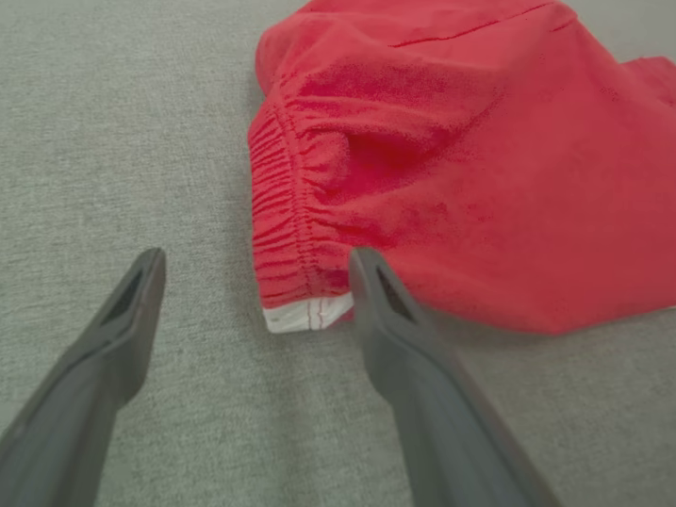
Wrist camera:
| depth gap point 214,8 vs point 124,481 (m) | 0.19 |
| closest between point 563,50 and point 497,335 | point 497,335 |
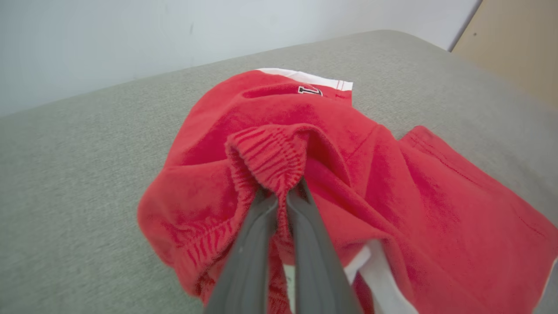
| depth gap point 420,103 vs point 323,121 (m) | 0.13 |
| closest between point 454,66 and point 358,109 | point 358,109 |
